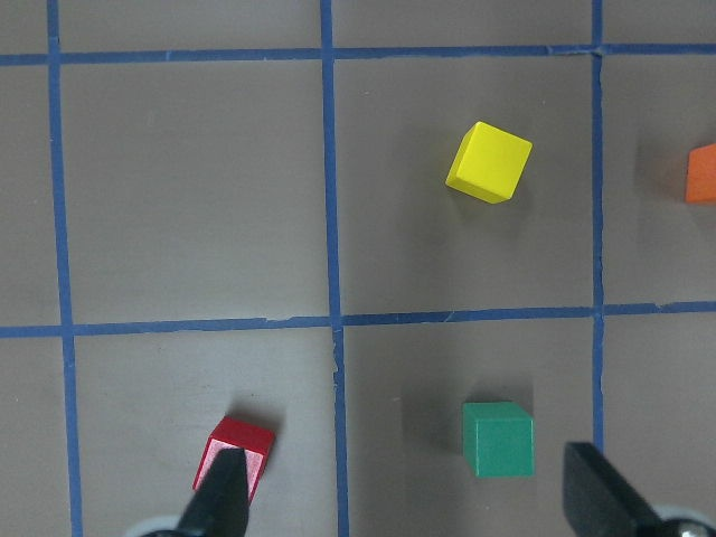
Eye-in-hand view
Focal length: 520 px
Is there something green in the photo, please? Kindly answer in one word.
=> Yes
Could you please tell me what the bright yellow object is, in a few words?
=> A cube-shaped block
What's the distance from my viewpoint to point (x=47, y=255)? In cm, please. Use a full sentence.
=> From the lens, point (x=47, y=255) is about 46.3 centimetres away.
Where along the depth axis is the red block seen at (x=248, y=433), counting from the camera? In cm, please. Use a full sentence.
=> The red block seen at (x=248, y=433) appears at a camera distance of 45.9 centimetres.
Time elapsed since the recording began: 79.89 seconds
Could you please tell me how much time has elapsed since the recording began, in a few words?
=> 79.89 seconds
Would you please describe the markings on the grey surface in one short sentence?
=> Blue lines cross the surface to form a grid.
